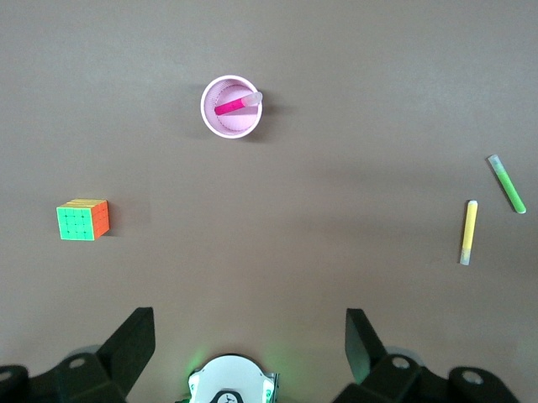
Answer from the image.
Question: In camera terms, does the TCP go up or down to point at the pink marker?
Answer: up

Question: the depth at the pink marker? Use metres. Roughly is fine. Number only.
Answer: 0.47

